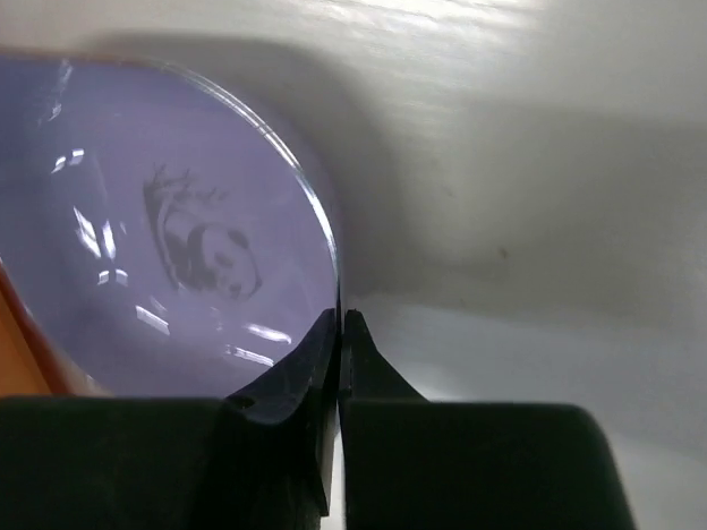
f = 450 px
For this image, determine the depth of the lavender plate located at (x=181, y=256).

around 0.168 m

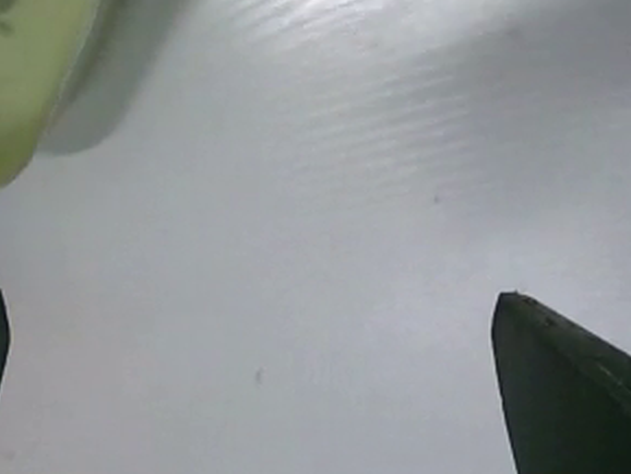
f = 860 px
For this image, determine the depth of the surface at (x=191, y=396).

around 0.322 m

